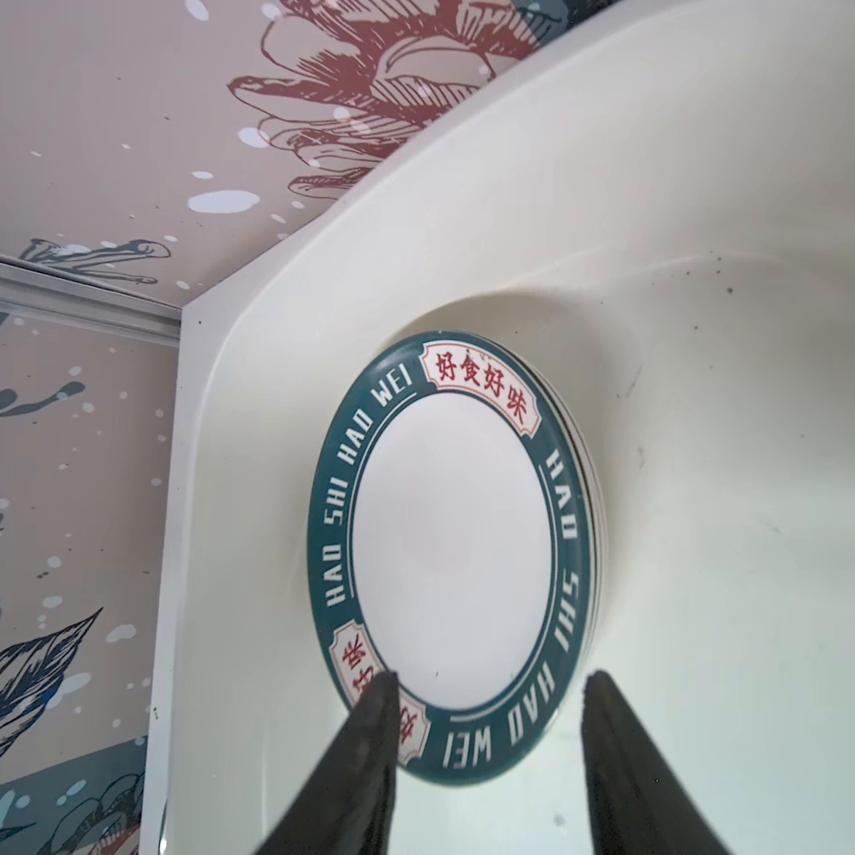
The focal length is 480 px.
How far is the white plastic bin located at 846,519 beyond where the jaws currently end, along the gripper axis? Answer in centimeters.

5.3 centimeters along the approach axis.

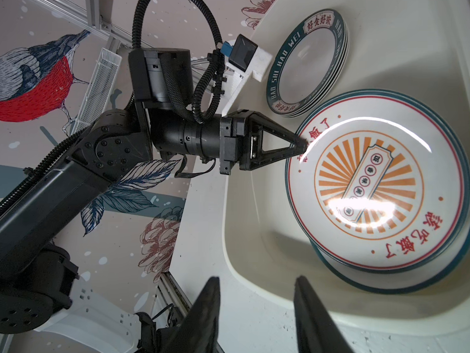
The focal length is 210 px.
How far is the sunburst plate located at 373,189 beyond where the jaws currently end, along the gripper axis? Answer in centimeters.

12.9 centimeters along the approach axis.

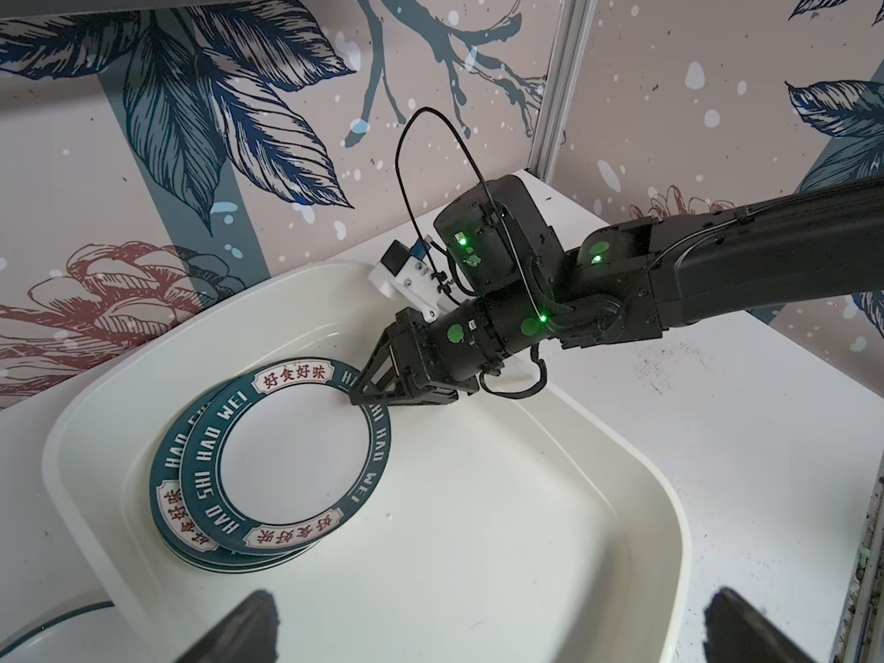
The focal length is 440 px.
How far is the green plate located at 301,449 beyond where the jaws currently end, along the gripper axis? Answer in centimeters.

28.7 centimeters along the approach axis.

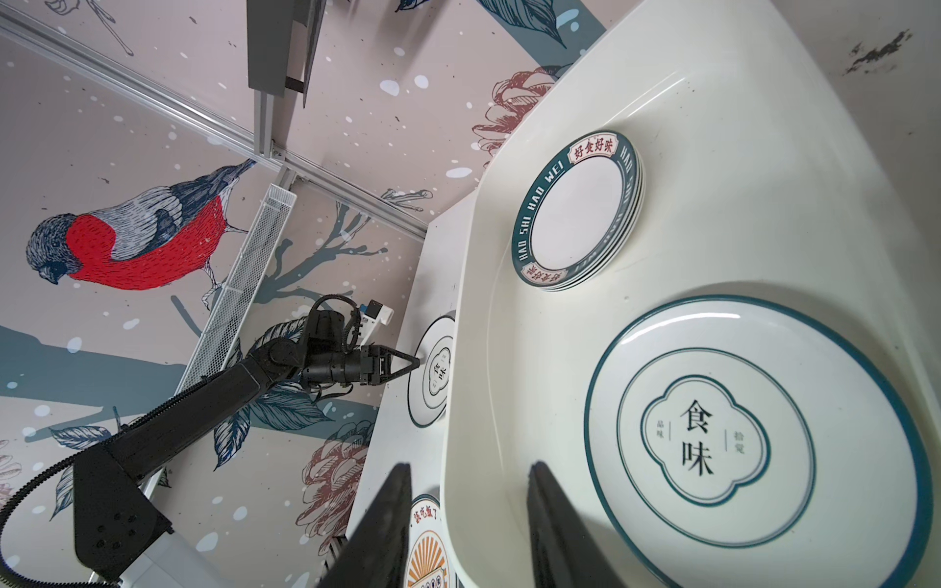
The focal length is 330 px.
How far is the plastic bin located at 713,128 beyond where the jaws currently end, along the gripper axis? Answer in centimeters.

26.8 centimeters along the approach axis.

